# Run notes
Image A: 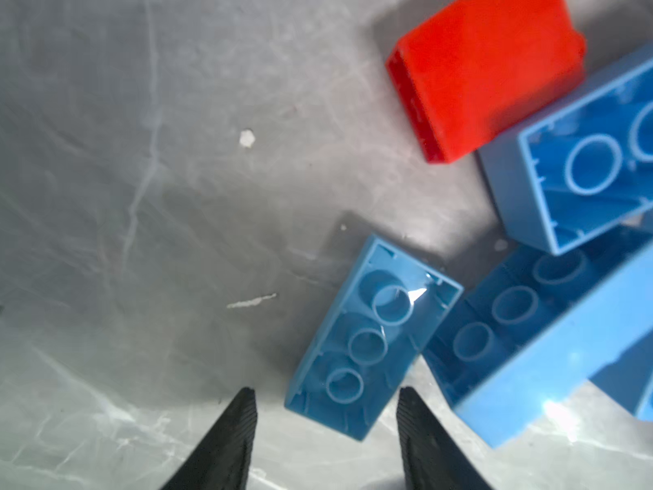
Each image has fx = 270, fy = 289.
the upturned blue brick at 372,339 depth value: 0.089 meters
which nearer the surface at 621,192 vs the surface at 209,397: The surface at 621,192
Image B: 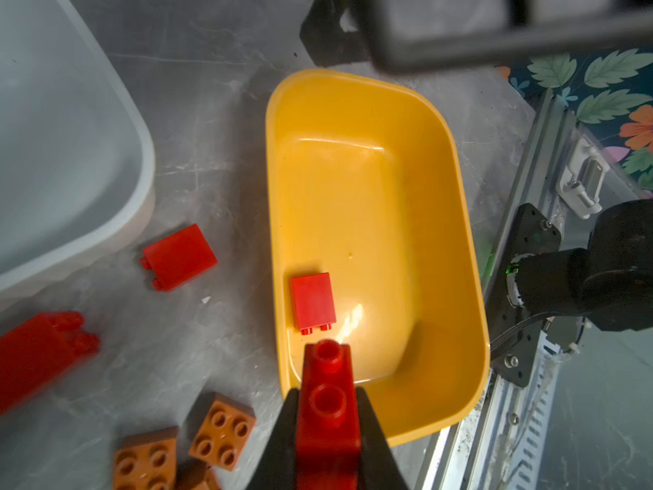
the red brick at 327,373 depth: 0.075 meters
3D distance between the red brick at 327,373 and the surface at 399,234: 0.218 meters
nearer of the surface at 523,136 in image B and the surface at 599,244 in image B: The surface at 599,244 in image B
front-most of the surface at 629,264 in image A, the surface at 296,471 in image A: The surface at 629,264 in image A
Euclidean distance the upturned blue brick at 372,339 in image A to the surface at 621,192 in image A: 0.077 meters
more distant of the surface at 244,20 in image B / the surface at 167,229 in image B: The surface at 244,20 in image B
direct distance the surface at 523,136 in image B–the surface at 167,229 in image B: 0.460 meters
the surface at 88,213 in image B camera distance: 0.192 meters
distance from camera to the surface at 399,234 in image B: 0.276 meters
